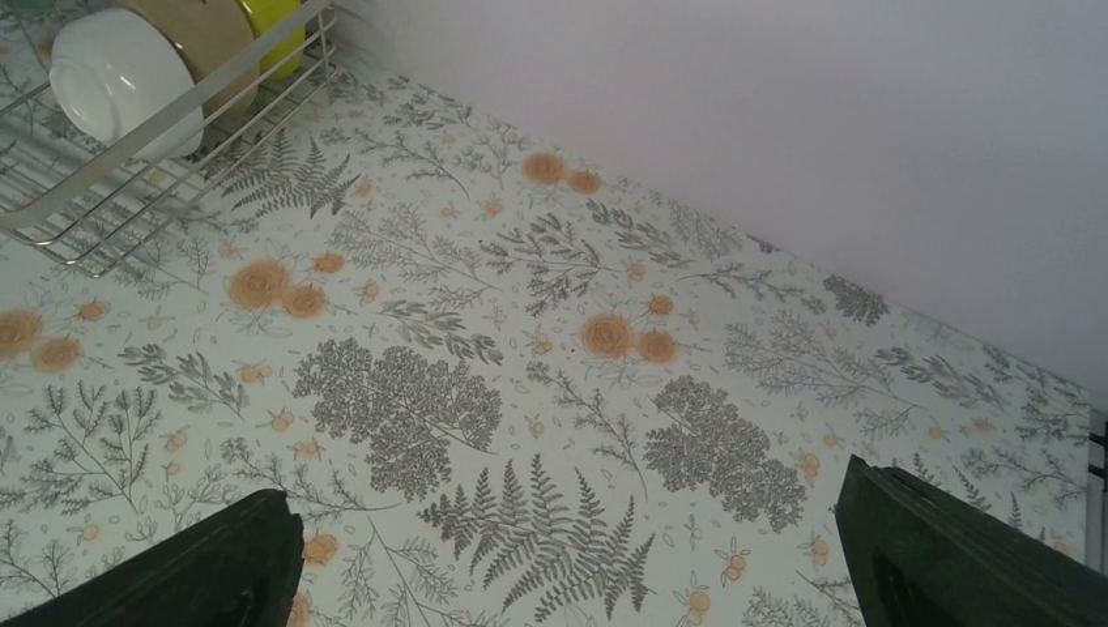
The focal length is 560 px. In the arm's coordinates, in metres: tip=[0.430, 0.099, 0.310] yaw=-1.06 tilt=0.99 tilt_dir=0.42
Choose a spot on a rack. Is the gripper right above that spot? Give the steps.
Rack: pixel (71, 179)
Going straight down, the gripper lands at: (510, 616)
Gap right in the picture: about -0.285 m
Gap up in the picture: about 0.227 m
Picture right, in the arm's axes = (cos(yaw), sin(yaw)) = (cos(-1.06), sin(-1.06)) = (0.489, -0.872)
Picture up, in the arm's axes = (-sin(yaw), cos(yaw)) = (0.872, 0.489)
Move = gap right * picture right + gap up * picture up = -0.285 * (0.489, -0.872) + 0.227 * (0.872, 0.489) = (0.059, 0.360) m
New position = tip + move = (0.430, 0.099) + (0.059, 0.360) = (0.489, 0.459) m
Distance to move = sqrt(0.059^2 + 0.360^2) = 0.365 m
Lined up (within 0.02 m)? 0.365 >= 0.02, so no
